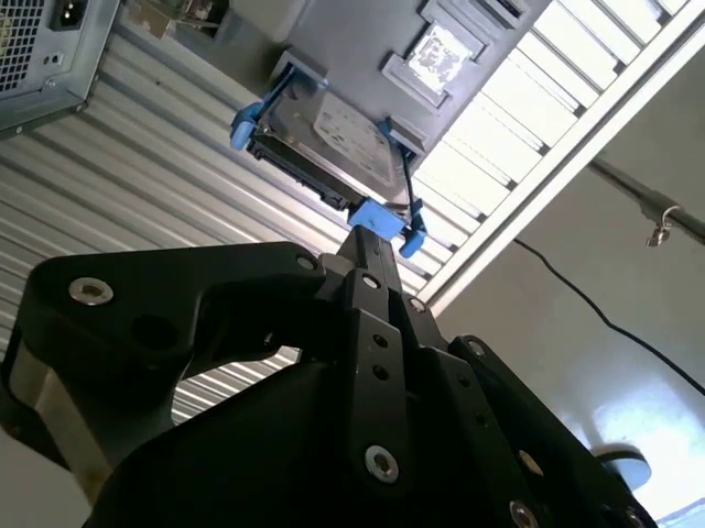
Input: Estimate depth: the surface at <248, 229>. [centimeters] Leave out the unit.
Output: 41.6
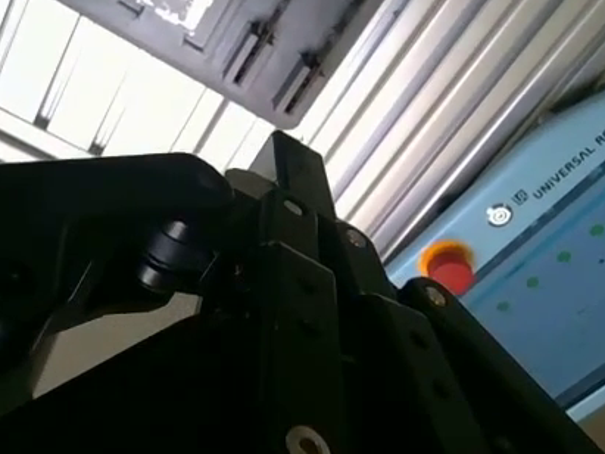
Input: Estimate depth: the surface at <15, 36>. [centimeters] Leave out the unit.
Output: 33.9
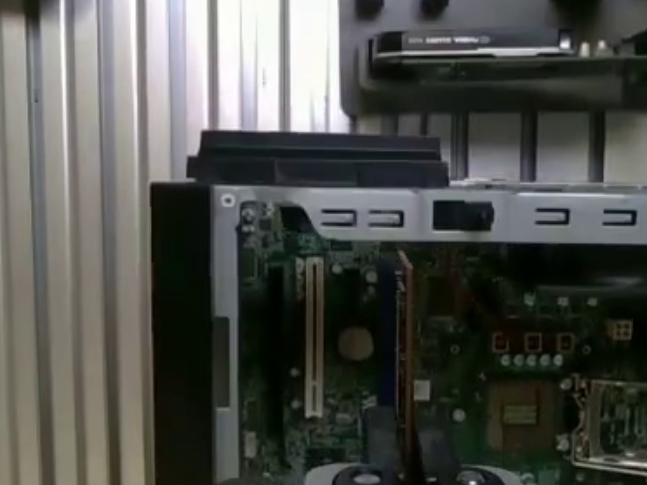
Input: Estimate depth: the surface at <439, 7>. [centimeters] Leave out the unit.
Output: 36.9
